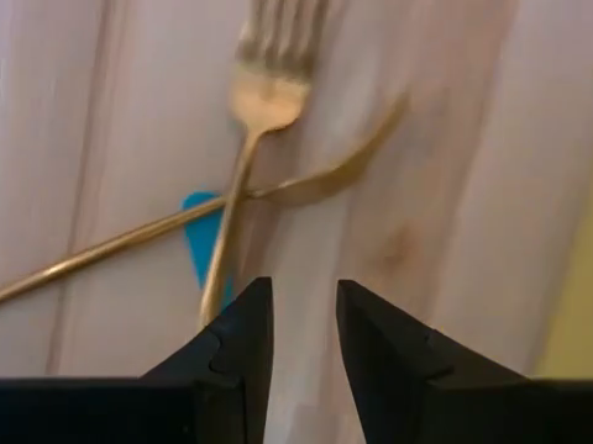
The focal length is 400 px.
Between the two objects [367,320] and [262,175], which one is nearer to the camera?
[367,320]

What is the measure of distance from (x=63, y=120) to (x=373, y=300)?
126mm

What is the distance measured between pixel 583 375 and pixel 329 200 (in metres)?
0.12

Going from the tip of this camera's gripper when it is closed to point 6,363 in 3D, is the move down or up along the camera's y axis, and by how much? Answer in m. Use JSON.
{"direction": "down", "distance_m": 0.036}

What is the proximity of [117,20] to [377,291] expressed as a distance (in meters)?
0.14

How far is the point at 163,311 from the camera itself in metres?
0.15

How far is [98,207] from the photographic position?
14.5 cm

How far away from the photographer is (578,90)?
0.15m

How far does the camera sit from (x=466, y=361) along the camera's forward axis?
65mm

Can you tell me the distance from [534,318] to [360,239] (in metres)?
0.08

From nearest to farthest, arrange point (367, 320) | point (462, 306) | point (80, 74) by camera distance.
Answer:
1. point (367, 320)
2. point (80, 74)
3. point (462, 306)

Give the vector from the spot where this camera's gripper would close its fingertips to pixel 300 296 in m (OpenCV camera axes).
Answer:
(-0.001, 0.009, 0.045)

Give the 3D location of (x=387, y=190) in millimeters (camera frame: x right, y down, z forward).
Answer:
(34, -12, 152)

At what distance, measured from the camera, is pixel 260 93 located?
138 millimetres

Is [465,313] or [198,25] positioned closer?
[198,25]

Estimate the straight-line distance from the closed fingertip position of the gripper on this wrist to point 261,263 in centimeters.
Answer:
4.5

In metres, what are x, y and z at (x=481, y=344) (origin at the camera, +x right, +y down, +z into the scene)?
(0.073, 0.049, 0.162)

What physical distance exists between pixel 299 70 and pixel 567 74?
9.8 centimetres

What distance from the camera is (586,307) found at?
0.532 ft

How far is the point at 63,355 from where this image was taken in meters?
0.15

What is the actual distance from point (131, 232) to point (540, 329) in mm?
164

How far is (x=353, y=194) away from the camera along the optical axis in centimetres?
15.1

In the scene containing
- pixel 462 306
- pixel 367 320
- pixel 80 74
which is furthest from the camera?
pixel 462 306

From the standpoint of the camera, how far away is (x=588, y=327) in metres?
0.16

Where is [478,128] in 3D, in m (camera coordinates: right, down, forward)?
(0.067, -0.034, 0.152)

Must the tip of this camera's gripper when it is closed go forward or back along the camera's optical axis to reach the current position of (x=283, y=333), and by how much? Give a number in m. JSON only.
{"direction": "forward", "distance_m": 0.046}
